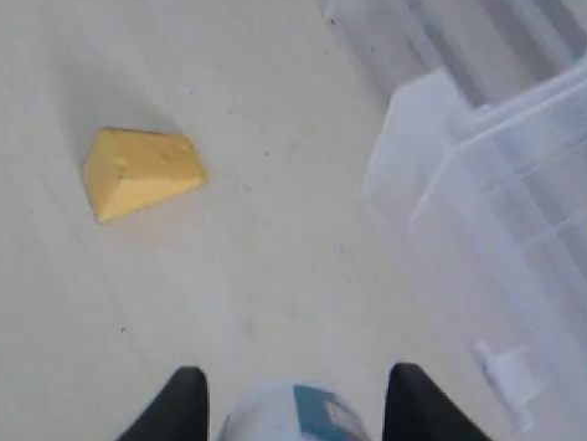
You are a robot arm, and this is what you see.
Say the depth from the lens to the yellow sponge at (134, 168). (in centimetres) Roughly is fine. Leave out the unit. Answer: 34
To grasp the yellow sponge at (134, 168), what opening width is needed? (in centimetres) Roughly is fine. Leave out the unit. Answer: 5
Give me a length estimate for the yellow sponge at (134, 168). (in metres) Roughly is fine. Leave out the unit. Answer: 0.07
